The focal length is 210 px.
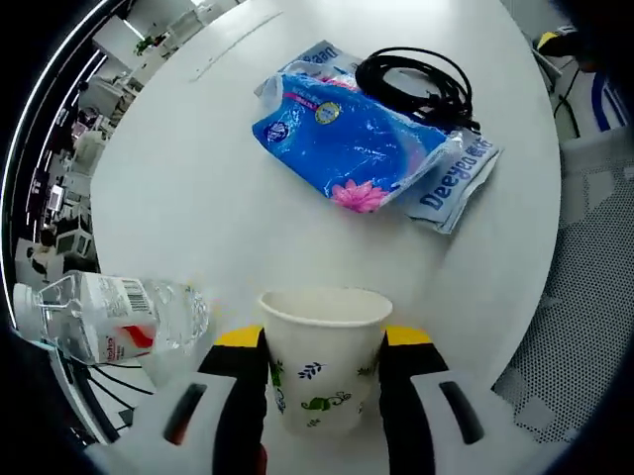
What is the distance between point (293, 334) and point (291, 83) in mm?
162

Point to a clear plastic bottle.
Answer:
(114, 318)

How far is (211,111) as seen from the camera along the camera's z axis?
0.698 feet

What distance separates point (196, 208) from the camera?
182mm

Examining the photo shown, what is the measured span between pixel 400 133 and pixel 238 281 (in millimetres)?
160

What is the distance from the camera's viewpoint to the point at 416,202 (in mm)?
118

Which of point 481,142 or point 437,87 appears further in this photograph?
point 437,87

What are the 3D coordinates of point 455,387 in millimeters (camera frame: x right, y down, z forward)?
(44, 51, 45)

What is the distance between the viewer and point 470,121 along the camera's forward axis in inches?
4.34

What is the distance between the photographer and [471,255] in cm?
12.0

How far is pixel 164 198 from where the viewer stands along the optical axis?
20.2 cm

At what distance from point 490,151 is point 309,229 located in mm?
153

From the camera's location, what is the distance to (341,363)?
73mm

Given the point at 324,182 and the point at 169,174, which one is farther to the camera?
the point at 169,174

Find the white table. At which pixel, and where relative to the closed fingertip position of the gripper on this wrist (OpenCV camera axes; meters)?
[198, 198], offset (-0.125, -0.089, 0.060)

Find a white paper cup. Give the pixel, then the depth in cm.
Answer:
(323, 357), 7.3 cm

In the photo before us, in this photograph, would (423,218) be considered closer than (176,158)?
Yes

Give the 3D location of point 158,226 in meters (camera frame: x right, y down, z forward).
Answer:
(-0.200, -0.012, 0.197)

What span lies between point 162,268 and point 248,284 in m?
0.126

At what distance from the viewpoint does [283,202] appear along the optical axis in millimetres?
159

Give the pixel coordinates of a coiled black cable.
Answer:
(415, 84)
